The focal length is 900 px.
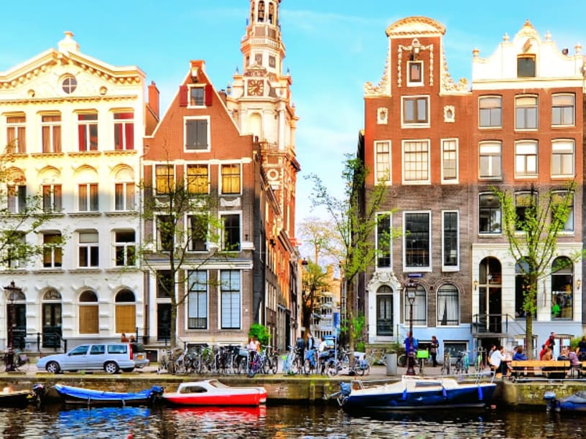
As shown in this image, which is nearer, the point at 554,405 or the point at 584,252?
the point at 554,405

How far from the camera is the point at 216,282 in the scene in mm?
54871

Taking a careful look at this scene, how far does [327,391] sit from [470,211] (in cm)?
1917

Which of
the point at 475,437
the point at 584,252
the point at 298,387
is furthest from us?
the point at 584,252

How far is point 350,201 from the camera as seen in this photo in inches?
2120

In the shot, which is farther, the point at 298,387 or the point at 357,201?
the point at 357,201

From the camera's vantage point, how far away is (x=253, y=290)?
58.9 metres

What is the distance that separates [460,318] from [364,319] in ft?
19.6

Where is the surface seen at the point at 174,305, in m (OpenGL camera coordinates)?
(-6.42, -4.71, -48.71)

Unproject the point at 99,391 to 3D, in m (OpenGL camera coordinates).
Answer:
(-9.46, -8.40, -43.77)

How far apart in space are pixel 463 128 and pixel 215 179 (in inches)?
651

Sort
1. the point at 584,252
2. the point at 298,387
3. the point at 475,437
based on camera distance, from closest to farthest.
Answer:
the point at 475,437 → the point at 298,387 → the point at 584,252

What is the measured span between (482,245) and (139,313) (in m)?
22.7

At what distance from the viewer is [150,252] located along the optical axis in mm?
53993

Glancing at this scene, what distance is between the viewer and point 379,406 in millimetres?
40722

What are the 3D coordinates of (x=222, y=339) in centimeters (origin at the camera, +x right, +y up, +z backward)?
(-460, -782, -5822)

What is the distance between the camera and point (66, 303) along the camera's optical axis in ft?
197

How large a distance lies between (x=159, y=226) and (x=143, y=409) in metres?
16.3

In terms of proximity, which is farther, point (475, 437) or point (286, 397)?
point (286, 397)

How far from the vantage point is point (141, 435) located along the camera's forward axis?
34.4m

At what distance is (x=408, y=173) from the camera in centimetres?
5697

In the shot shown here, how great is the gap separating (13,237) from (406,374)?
81.3 feet

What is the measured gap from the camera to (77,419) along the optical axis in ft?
127
